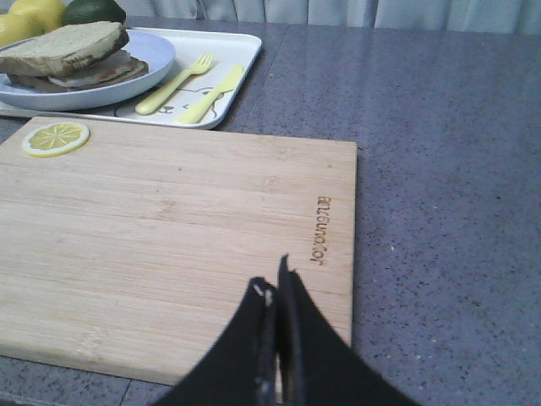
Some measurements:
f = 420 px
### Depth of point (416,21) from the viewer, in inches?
Estimated at 26.4 in.

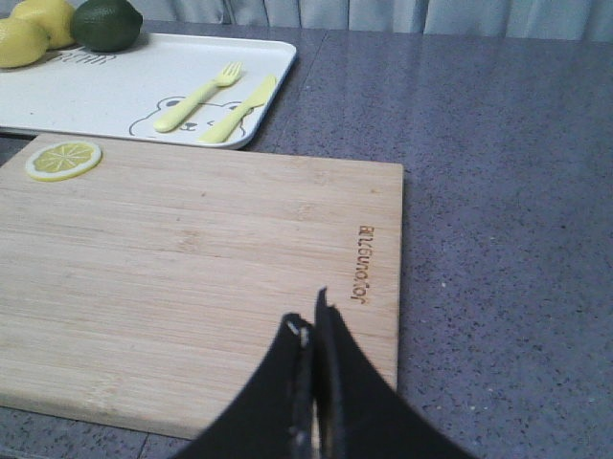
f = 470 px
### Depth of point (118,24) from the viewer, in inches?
Estimated at 23.3 in.

